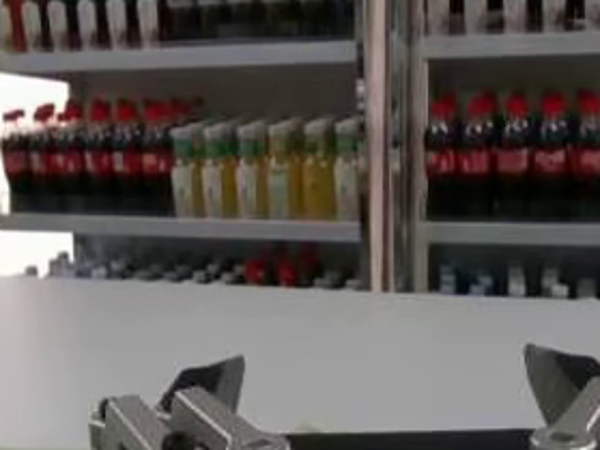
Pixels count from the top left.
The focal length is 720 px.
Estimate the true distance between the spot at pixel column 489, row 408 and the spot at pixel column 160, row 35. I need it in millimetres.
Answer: 1259 millimetres
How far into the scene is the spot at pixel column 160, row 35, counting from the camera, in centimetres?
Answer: 152.9 centimetres
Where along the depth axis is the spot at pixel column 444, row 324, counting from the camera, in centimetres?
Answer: 60.8 centimetres
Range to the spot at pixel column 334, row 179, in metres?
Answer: 1.435 metres
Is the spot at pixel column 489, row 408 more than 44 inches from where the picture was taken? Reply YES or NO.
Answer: NO
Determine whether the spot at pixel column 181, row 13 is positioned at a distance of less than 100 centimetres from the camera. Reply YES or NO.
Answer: NO
